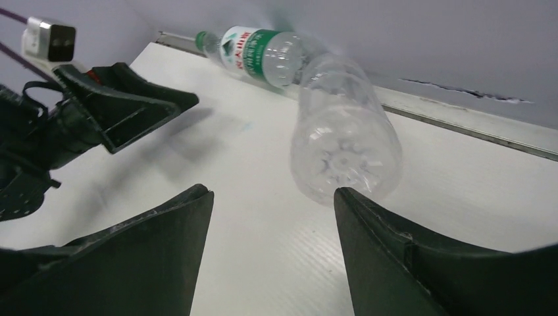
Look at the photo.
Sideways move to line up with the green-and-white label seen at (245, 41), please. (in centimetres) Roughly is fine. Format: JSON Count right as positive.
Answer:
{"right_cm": -4}
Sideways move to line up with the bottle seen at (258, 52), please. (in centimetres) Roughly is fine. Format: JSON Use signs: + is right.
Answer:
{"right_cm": -2}
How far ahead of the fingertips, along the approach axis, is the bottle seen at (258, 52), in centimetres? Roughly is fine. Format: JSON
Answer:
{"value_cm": 22}
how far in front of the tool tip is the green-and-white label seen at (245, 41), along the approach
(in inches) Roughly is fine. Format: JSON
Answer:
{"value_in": 10}
